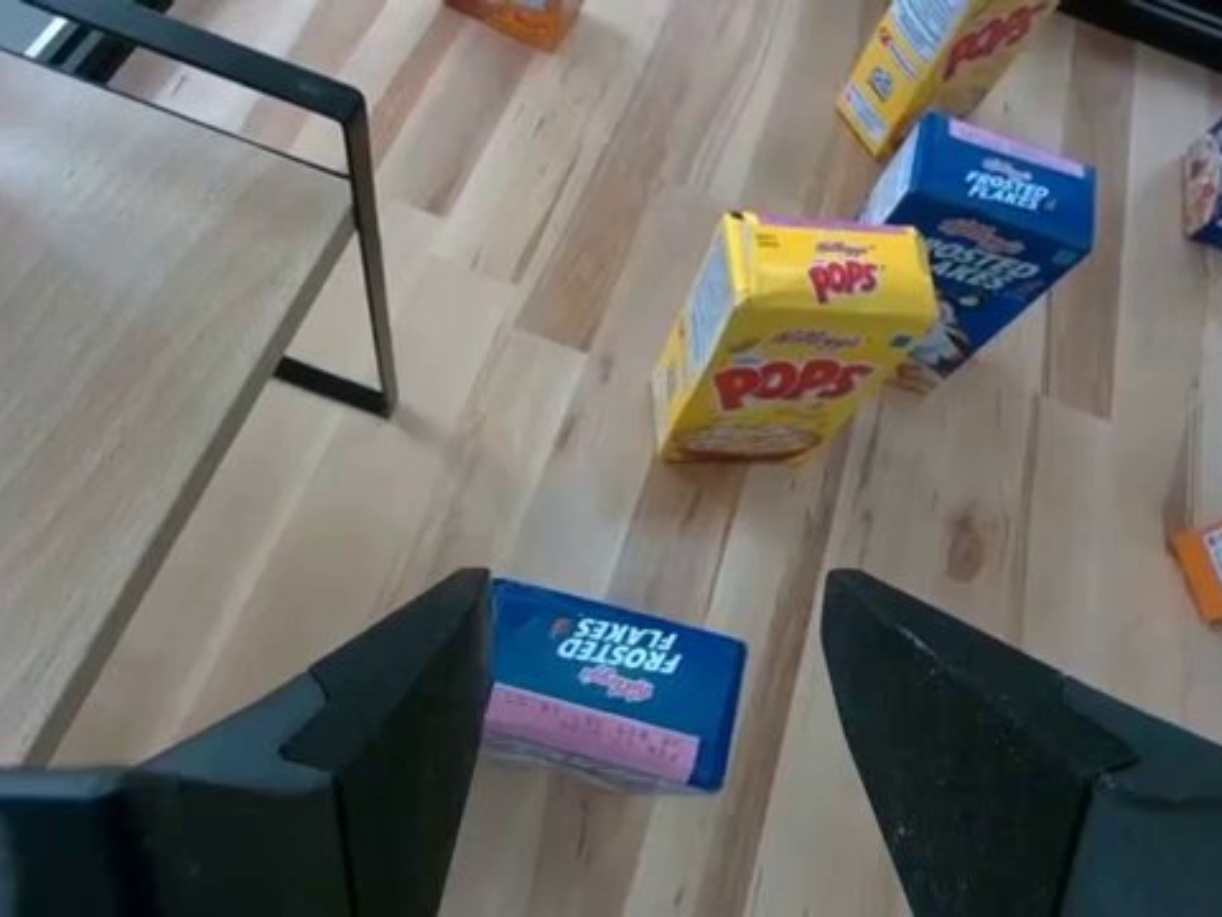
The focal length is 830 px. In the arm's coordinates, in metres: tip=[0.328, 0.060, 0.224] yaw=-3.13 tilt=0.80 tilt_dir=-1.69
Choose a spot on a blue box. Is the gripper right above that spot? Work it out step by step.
Blue box: pixel (614, 681)
Where the gripper would land: (578, 726)
Error right in the picture ≈ 0.009 m
Error up in the picture ≈ 0.011 m
Picture right, in the arm's axes = (cos(yaw), sin(yaw)) = (cos(-3.13), sin(-3.13)) = (-1.000, -0.012)
Picture up, in the arm's axes = (-sin(yaw), cos(yaw)) = (0.012, -1.000)
Move = error right × picture right + error up × picture up = 0.009 × (-1.000, -0.012) + 0.011 × (0.012, -1.000) = (-0.009, -0.011) m
New position = tip + move = (0.328, 0.060) + (-0.009, -0.011) = (0.319, 0.049) m
Distance to move = √((-0.009)² + (-0.011)²) = 0.014 m
Lined up (within 0.02 m)? 0.014 < 0.02, so yes
